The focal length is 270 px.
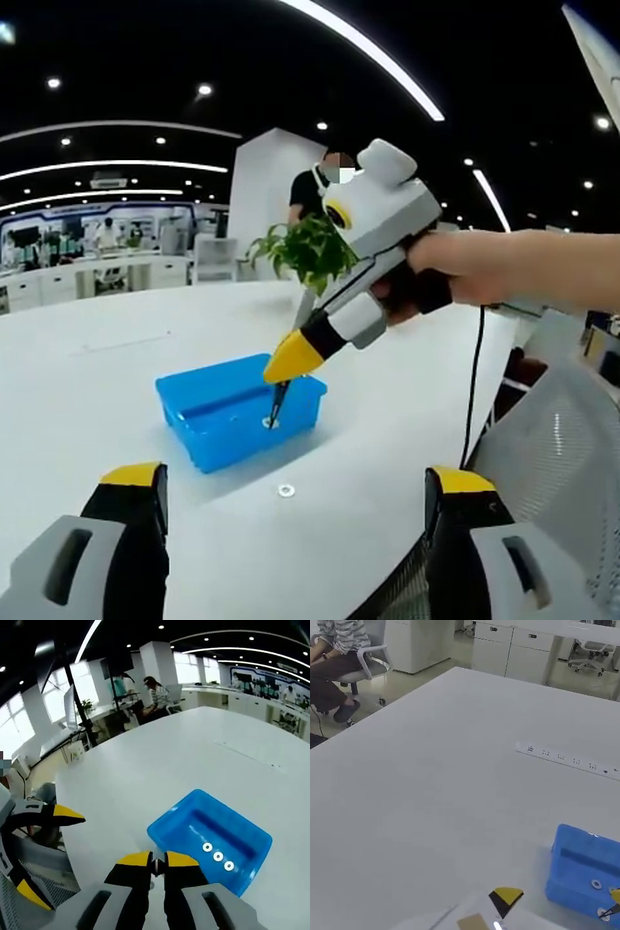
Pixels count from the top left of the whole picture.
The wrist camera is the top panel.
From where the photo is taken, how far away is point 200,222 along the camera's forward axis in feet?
15.52

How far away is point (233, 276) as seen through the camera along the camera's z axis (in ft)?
9.49

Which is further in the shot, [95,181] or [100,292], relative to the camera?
[95,181]

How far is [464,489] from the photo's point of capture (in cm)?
7.0

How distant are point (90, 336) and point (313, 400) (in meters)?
0.54

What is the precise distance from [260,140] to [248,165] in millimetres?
390

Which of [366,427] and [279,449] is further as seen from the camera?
[366,427]

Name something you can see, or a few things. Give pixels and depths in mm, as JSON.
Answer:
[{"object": "tweezers", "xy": [275, 403], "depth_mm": 204}, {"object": "blue container", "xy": [209, 432], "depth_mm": 201}]

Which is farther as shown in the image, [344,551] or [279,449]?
[279,449]

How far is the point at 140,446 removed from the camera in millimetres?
223

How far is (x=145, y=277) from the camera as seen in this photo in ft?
8.13

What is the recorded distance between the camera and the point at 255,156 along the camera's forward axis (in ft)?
10.03

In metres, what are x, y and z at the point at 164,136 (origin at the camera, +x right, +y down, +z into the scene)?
(-2.105, -2.673, 3.041)

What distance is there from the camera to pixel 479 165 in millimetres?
2814

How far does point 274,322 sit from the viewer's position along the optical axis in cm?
71.1

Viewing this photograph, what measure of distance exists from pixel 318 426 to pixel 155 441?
0.19m

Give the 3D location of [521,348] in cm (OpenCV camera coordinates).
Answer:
(105.6, 15.8, 105.1)

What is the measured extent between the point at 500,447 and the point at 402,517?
0.16m
